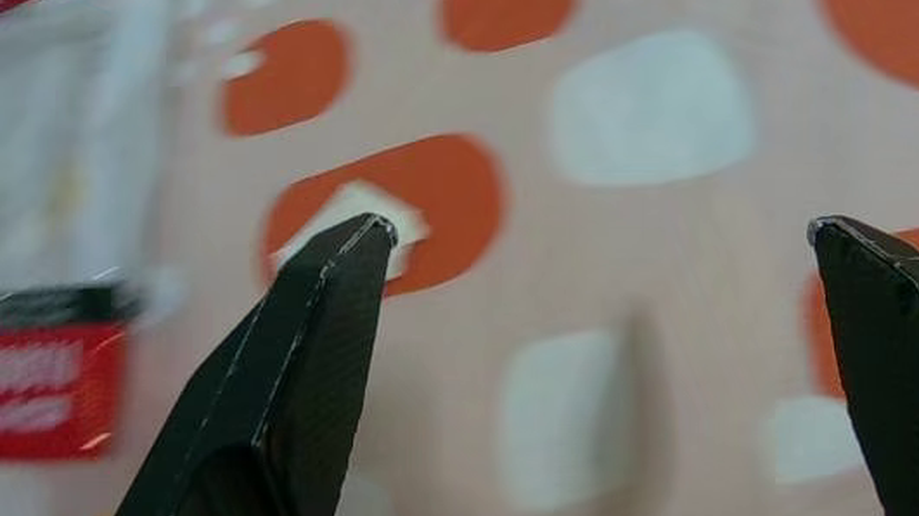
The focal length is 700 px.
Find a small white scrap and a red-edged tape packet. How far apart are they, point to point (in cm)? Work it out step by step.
Small white scrap: pixel (355, 199), depth ≈ 21.1 cm
Red-edged tape packet: pixel (63, 335), depth ≈ 19.1 cm
Difference across the image ≈ 8.3 cm
Depth difference = 21.1 - 19.1 = 2.0 cm
Total distance = √(difference across the image² + depth difference²) = √(8.3² + 2.0²) = 8.5 cm
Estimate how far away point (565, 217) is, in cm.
19.9
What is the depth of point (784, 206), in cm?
18.8
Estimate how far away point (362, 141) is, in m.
0.220
